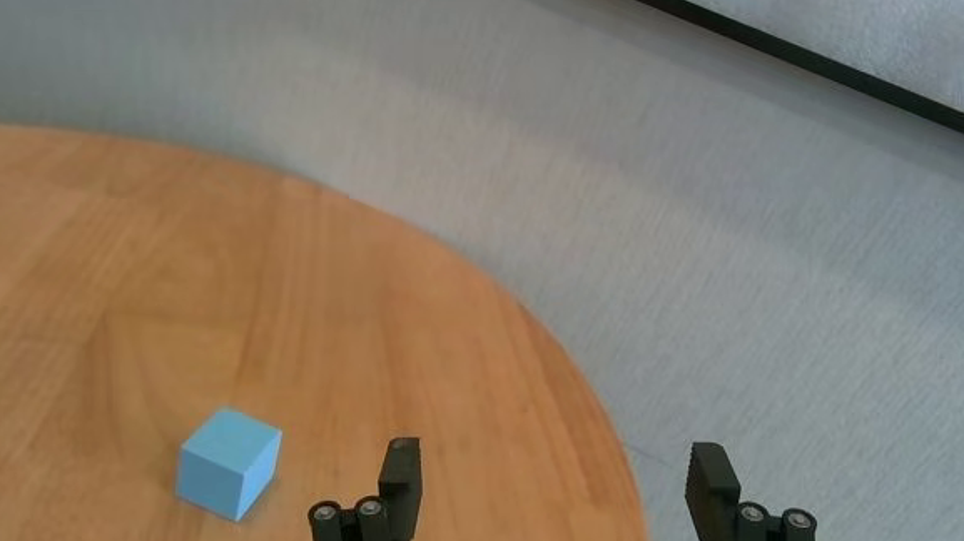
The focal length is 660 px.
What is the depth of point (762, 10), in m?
0.437
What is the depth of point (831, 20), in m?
0.429
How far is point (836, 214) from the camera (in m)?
0.488
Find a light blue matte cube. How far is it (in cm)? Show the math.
Pixel: (229, 458)
Edge pixels: (205, 508), (248, 416)
Span in the image = sqrt((248 - 205)**2 + (508 - 416)**2) = 102 px
Physical span ~ 4.2 cm
Depth = focal length * physical span / span in the image = 660 * 4.2 / 102 = 27.2 cm
